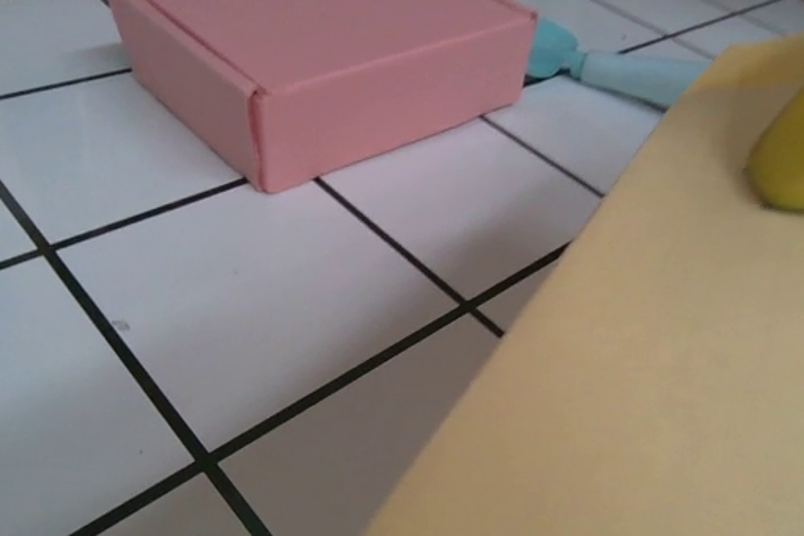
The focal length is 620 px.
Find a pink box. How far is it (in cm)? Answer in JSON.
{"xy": [306, 71], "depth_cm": 22.2}
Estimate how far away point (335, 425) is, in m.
0.175
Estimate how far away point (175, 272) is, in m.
0.205
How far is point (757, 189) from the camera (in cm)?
9.6
